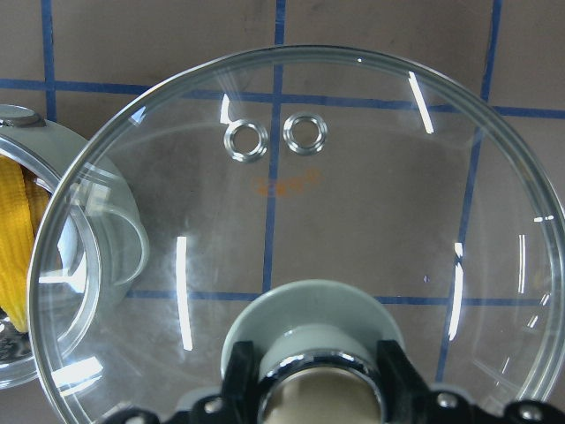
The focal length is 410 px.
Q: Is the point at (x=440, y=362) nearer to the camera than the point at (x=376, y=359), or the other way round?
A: point at (x=376, y=359)
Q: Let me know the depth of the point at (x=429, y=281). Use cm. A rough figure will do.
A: 49
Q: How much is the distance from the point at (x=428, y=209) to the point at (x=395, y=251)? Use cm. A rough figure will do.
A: 7
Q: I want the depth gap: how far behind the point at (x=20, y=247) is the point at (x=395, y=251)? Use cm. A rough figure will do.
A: 9
